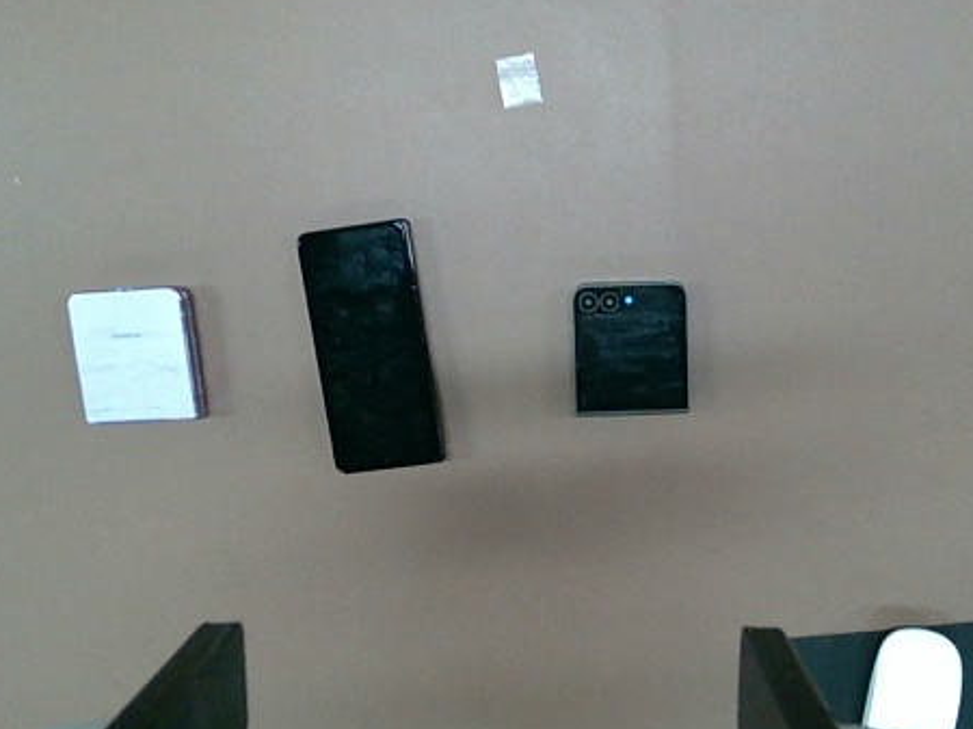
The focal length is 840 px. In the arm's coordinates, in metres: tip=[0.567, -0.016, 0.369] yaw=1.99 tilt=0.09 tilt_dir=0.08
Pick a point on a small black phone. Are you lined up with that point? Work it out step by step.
Small black phone: pixel (355, 267)
Going straight down, the gripper lands at: (548, 326)
Gap right in the picture ≈ -0.120 m
Gap up in the picture ≈ 0.041 m
Picture right, in the arm's axes = (cos(yaw), sin(yaw)) = (cos(1.99), sin(1.99)) = (-0.407, 0.913)
Picture up, in the arm's axes = (-sin(yaw), cos(yaw)) = (-0.913, -0.407)
Move = gap right × picture right + gap up × picture up = -0.120 × (-0.407, 0.913) + 0.041 × (-0.913, -0.407) = (0.011, -0.126) m
New position = tip + move = (0.567, -0.016) + (0.011, -0.126) = (0.578, -0.142) m
Length of the move = √(0.011² + (-0.126)²) = 0.126 m
Lined up (within 0.02 m)? 0.126 ≥ 0.02, so no
